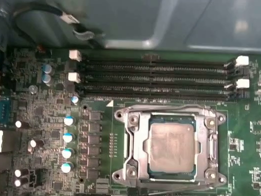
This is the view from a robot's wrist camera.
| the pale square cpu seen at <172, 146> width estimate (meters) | 0.041 |
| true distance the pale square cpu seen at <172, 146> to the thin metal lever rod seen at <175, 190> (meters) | 0.040 |
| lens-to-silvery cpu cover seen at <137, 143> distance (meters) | 0.176 |
